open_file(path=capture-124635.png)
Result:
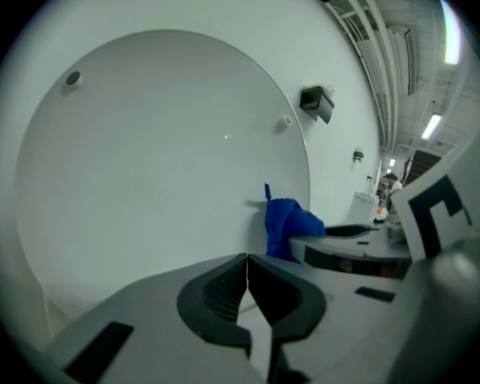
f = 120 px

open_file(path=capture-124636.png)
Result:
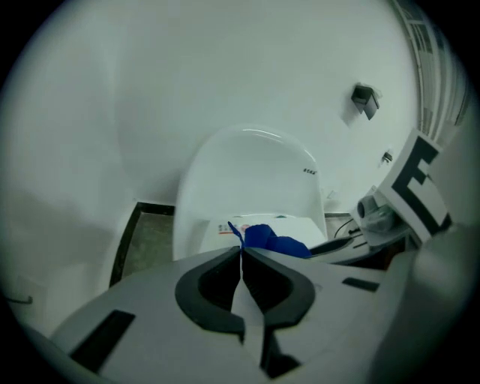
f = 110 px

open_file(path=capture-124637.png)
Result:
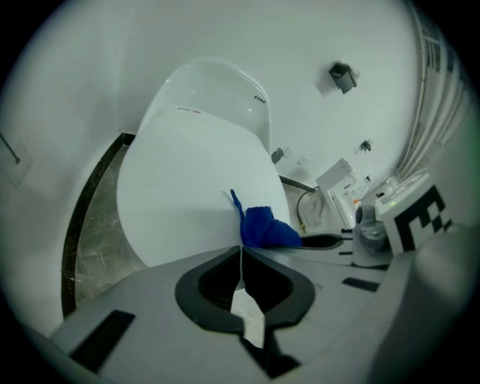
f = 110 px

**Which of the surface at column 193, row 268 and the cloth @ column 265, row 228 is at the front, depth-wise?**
the surface at column 193, row 268

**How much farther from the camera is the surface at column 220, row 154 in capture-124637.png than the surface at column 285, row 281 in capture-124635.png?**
18 centimeters

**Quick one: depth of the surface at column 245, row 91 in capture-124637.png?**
31 centimeters

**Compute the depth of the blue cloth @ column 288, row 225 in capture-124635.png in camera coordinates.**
13 centimeters

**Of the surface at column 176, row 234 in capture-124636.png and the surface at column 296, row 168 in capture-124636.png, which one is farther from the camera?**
the surface at column 296, row 168 in capture-124636.png

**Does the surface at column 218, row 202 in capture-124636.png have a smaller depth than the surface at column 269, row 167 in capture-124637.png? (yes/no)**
yes

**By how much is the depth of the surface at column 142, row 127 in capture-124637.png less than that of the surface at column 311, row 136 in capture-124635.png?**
41 centimeters

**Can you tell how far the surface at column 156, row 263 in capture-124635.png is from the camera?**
11 centimeters

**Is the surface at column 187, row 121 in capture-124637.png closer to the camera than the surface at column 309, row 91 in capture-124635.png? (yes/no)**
yes

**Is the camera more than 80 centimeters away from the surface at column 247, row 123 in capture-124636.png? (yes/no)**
no

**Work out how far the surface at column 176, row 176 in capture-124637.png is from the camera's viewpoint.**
16 centimeters

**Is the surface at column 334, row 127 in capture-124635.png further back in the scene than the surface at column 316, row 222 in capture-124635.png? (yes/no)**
yes

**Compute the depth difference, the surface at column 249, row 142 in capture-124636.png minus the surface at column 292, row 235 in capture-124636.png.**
-4 centimeters

